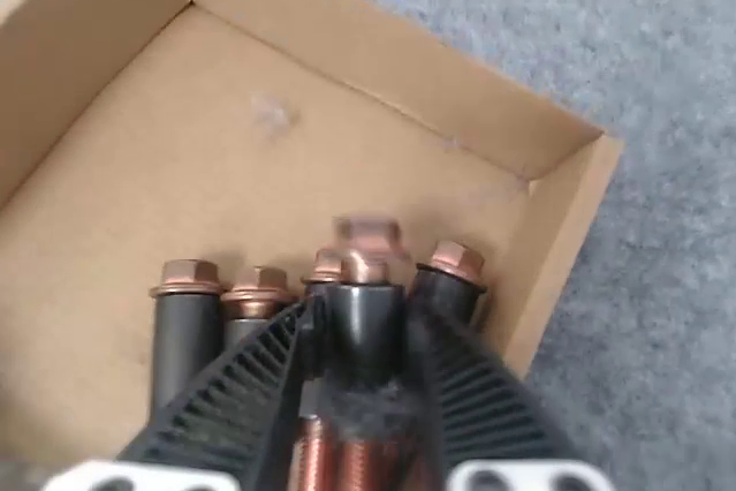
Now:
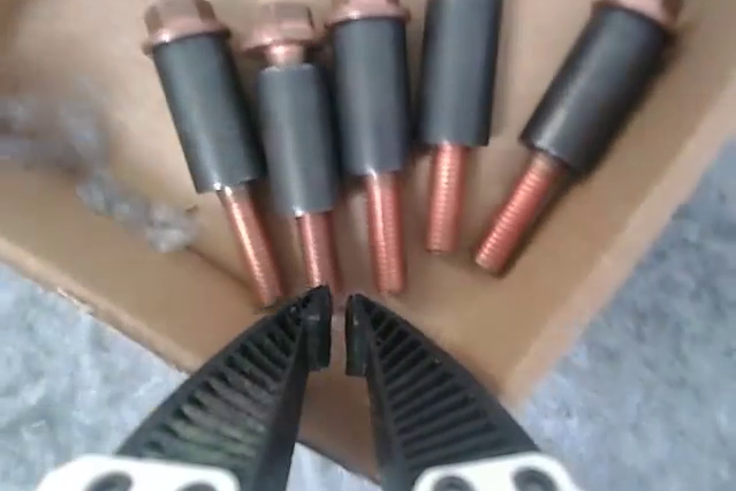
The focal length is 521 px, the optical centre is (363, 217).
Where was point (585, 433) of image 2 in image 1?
out of view
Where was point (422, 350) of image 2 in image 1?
on the gripper
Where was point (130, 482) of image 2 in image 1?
on the gripper
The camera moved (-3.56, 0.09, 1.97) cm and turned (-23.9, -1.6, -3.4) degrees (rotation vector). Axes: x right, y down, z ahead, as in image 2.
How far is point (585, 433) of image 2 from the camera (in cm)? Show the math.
Same point in image 1: out of view, so can't triangulate
Estimated depth ≈ 16.0 cm
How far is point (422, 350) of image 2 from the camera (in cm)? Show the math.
Same point in image 1: it moves with the camera, so can't triangulate
Estimated depth ≈ 10.7 cm
